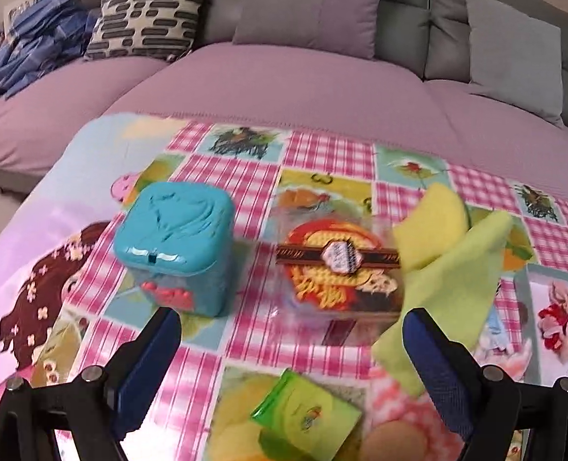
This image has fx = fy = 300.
> So how far away from us is pixel column 57, row 96 in this picture?
~23.0 in
> If I'm looking through this camera, how far away is pixel column 413, row 89?
~25.8 in
> Pixel column 485, row 297 — depth?
~7.3 in
> For this image, determine the depth of pixel column 213, row 430.
~7.1 in
> I'm trying to tell which is farther from the camera, pixel column 137, row 47 or pixel column 329, row 310.
pixel column 137, row 47
> Camera distance of pixel column 298, row 4?
~25.6 in
